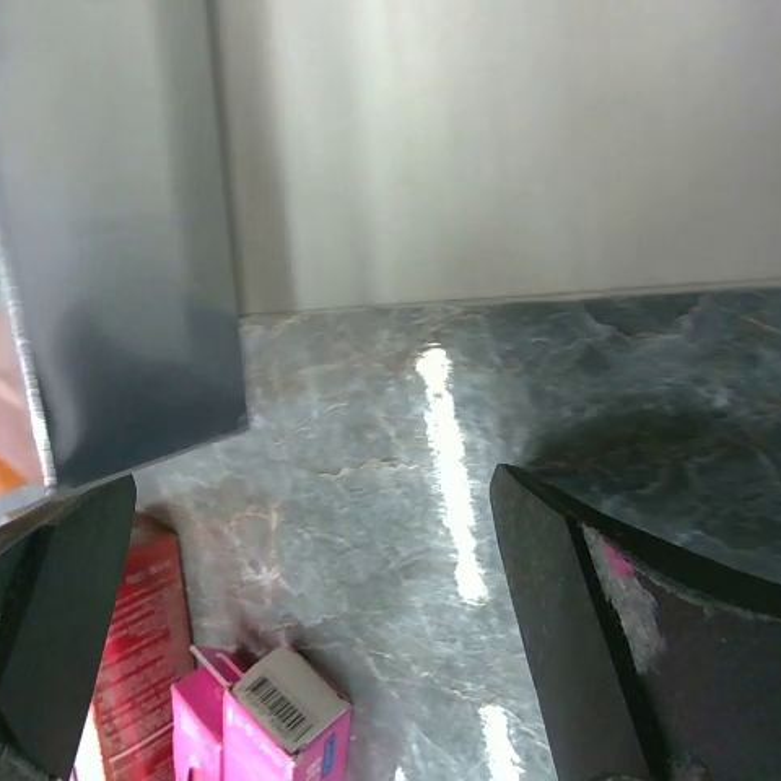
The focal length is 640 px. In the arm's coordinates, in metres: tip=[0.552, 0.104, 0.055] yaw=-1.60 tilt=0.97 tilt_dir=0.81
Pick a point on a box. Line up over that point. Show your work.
Box: pixel (288, 723)
Where the gripper would land: (419, 439)
Gap right in the image ≈ -0.038 m
Gap up in the image ≈ -0.111 m
Image right, in the arm's axes = (cos(yaw), sin(yaw)) = (cos(-1.60), sin(-1.60)) = (-0.029, -1.000)
Image up, in the arm's axes = (-sin(yaw), cos(yaw)) = (1.000, -0.029)
Move = gap right × image right + gap up × image up = -0.038 × (-0.029, -1.000) + (-0.111) × (1.000, -0.029) = (-0.110, 0.041) m
Goal = tip + move = (0.552, 0.104) + (-0.110, 0.041) = (0.442, 0.145) m
Distance to move = √((-0.110)² + 0.041²) = 0.117 m
Lined up before the move (within 0.02 m)? 0.117 ≥ 0.02, so no
